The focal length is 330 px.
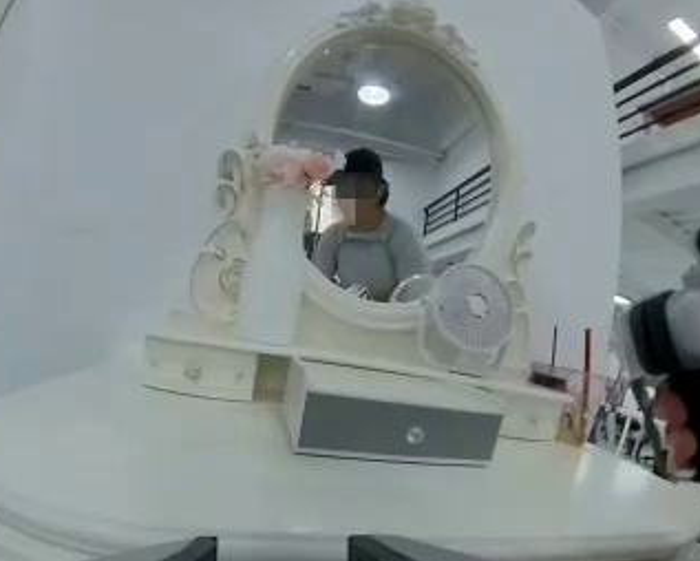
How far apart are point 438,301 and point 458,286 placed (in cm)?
4.5

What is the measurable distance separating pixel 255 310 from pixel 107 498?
33.7 cm

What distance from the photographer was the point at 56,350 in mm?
493

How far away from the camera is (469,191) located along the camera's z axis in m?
0.75

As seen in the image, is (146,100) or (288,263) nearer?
(288,263)

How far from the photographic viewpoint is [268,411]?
41.6 cm

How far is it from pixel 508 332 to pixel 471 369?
0.313ft

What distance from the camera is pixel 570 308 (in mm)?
732

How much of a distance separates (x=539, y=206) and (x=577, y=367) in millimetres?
375

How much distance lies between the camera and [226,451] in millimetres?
267

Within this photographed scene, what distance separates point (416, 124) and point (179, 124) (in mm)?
489

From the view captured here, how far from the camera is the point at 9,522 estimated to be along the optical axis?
107mm

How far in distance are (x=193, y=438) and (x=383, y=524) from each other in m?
0.20

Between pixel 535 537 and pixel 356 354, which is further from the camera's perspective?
pixel 356 354

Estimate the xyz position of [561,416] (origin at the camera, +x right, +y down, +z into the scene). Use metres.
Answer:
(0.410, 0.229, 0.558)

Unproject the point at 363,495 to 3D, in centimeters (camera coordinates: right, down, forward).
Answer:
(1.7, 17.5, 23.7)

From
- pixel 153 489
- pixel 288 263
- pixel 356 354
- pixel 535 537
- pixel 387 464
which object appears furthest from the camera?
pixel 356 354

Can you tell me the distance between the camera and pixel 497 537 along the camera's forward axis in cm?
20.9

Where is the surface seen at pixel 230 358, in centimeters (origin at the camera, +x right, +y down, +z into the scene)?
(-16.4, 10.4, 43.0)

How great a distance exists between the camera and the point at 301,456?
0.29 metres

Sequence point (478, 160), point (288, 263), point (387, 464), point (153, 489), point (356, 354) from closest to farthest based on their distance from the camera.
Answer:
point (153, 489) < point (387, 464) < point (288, 263) < point (356, 354) < point (478, 160)

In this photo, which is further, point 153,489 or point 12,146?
point 12,146

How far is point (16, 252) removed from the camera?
1.661 ft
